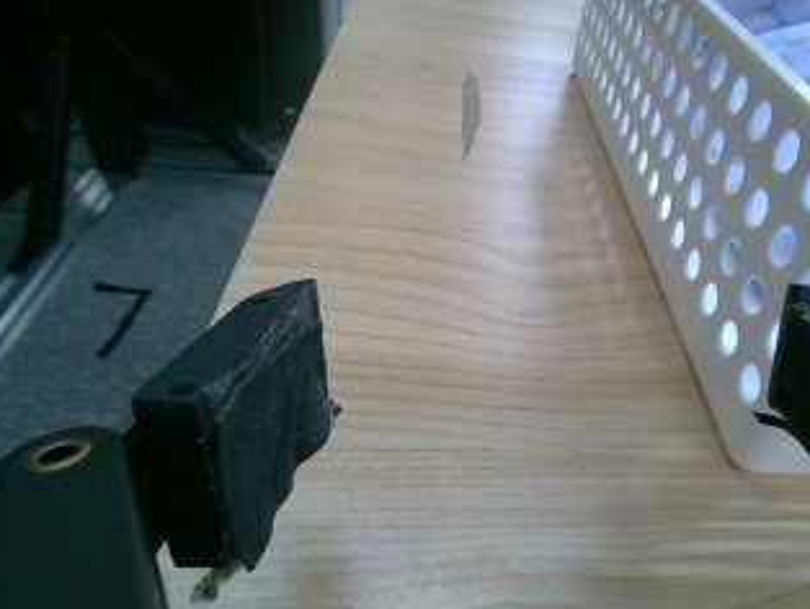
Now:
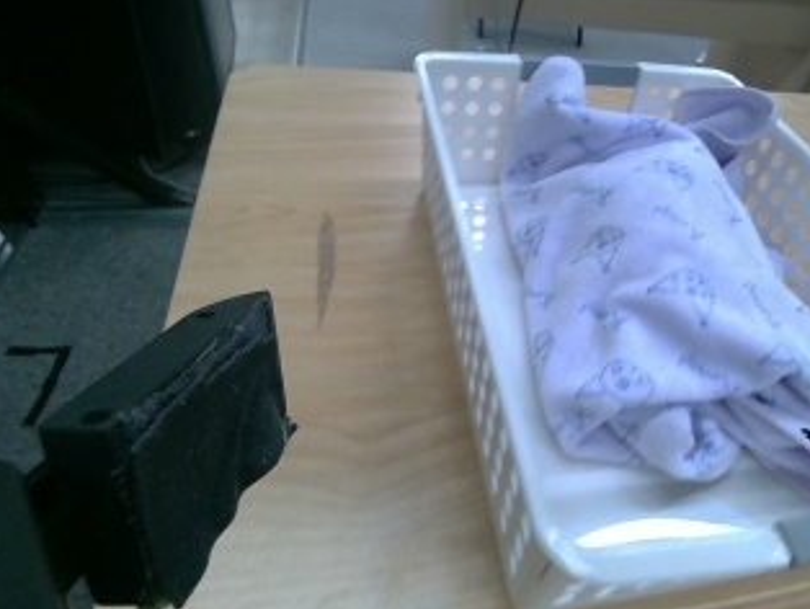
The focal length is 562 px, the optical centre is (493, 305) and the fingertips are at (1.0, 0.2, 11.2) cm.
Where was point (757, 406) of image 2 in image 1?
out of view
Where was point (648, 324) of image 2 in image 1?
out of view
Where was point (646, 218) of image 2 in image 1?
out of view
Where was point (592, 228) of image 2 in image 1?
[805, 75]
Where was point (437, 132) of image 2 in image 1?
out of view
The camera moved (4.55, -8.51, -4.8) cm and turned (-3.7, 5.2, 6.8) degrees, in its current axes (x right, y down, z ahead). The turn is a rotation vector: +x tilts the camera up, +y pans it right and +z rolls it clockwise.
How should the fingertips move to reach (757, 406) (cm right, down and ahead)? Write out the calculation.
In image 1: out of view, so can't triangulate
Depth ≈ 23.5 cm
Right of the camera = (x − centre x) × depth ÷ focal length = (757 − 493) × 23.5 ÷ 562 = 11.0 cm
Down from the camera = (y − centre y) × depth ÷ focal length = (406 − 305) × 23.5 ÷ 562 = 4.2 cm
From the fingertips = (right, down, depth) − fingertips = (11.0, 4.2, 23.5) − (1.0, 0.2, 11.2) = (10.0, 4.0, 12.3) cm
Would the fingertips close on that exact spot? no
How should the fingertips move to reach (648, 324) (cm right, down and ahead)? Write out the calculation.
In image 1: out of view, so can't triangulate
Depth ≈ 24.3 cm
Right of the camera = (x − centre x) × depth ÷ focal length = (648 − 493) × 24.3 ÷ 562 = 6.7 cm
Down from the camera = (y − centre y) × depth ÷ focal length = (324 − 305) × 24.3 ÷ 562 = 0.8 cm
From the fingertips = (right, down, depth) − fingertips = (6.7, 0.8, 24.3) − (1.0, 0.2, 11.2) = (5.7, 0.6, 13.1) cm
Would the fingertips close on that exact spot? no
